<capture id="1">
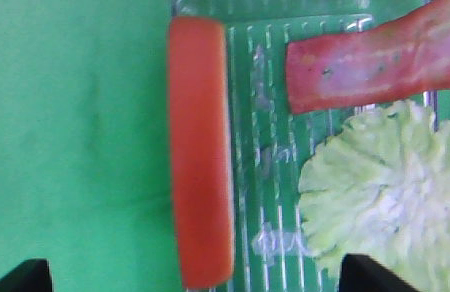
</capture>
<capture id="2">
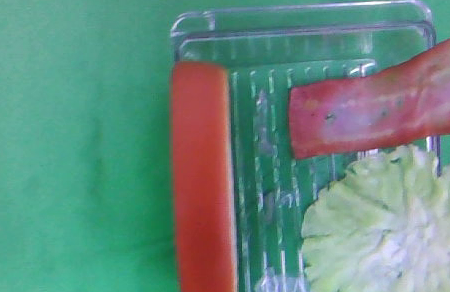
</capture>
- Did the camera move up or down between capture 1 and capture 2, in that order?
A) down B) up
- B)
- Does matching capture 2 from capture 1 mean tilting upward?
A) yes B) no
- A)
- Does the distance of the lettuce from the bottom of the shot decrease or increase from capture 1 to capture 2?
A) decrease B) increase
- A)
